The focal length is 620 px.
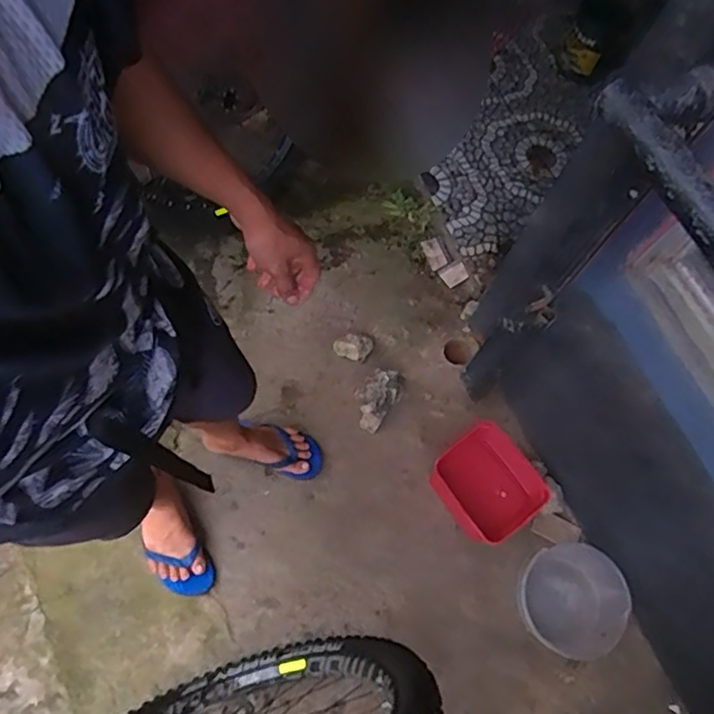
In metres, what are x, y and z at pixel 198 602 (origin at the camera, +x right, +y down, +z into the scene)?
(-0.323, 0.501, 1.266)

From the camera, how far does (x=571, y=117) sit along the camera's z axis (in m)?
1.781

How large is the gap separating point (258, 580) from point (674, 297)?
3.119ft

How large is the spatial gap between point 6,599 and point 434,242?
1254mm

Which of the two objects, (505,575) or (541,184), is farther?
(541,184)

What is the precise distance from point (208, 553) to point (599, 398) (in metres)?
0.846

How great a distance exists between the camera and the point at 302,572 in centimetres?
130.8

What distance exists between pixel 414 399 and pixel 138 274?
3.543ft

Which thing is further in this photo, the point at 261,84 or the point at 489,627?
the point at 261,84

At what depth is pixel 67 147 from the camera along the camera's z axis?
0.924ft

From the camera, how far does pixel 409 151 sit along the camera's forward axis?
171.8cm

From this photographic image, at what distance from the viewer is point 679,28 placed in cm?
74.1

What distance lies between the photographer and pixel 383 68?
1759mm

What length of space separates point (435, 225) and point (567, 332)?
57.9 centimetres

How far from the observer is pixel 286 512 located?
1349 millimetres

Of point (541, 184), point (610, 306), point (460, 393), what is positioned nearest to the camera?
point (610, 306)

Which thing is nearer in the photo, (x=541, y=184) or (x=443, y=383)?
(x=443, y=383)

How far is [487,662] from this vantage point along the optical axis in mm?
1301

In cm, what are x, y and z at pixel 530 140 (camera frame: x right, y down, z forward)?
(49.1, -61.5, 174.1)

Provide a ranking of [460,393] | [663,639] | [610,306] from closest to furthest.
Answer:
[610,306], [663,639], [460,393]

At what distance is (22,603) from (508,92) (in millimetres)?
1785

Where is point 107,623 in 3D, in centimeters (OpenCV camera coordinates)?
(-50.1, 53.4, 124.3)

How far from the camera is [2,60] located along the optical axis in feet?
0.734
